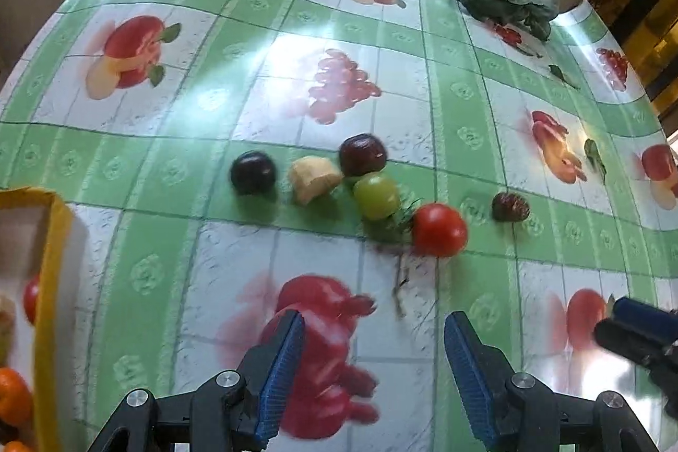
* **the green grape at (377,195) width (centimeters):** 2.5
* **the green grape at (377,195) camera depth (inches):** 7.0
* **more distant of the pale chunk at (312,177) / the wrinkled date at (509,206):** wrinkled date
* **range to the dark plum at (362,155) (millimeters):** 184
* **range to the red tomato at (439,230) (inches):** 6.8
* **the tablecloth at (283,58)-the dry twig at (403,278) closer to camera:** dry twig
